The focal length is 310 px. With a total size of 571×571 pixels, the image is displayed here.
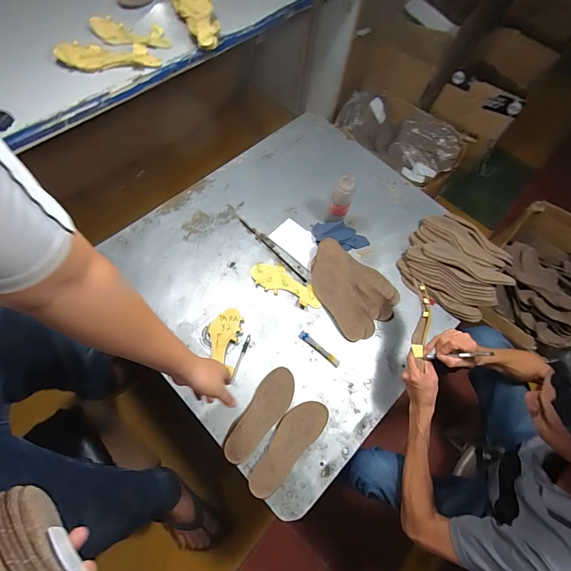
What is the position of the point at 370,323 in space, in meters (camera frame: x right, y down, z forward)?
(0.239, 0.108, 0.883)

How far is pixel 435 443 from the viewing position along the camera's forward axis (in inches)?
45.82

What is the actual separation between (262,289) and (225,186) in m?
0.40

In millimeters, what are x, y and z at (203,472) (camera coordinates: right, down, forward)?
(-295, 673, 1126)

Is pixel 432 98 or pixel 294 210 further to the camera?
pixel 432 98

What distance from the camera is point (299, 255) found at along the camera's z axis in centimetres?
95.9

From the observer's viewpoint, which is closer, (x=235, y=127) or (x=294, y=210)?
(x=294, y=210)

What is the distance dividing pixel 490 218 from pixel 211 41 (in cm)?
180.7

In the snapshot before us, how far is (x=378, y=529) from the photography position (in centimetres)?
105.7

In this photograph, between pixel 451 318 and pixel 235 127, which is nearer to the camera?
pixel 451 318

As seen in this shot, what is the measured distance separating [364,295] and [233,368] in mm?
416

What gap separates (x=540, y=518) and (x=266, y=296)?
2.348 ft

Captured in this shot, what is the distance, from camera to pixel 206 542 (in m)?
1.02

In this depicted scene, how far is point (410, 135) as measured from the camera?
152.2 centimetres

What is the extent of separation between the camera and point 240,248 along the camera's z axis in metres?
0.97

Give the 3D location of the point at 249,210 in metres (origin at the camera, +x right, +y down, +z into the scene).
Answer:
(-0.118, -0.247, 1.027)

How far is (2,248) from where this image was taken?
0.27 meters

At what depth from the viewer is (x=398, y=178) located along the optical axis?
3.614ft

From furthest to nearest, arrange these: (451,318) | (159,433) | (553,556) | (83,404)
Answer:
(159,433) > (83,404) > (451,318) > (553,556)

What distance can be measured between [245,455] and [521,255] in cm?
123.7

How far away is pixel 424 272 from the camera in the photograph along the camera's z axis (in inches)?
36.34

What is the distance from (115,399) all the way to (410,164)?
1.61 metres

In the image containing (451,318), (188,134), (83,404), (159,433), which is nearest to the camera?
(451,318)
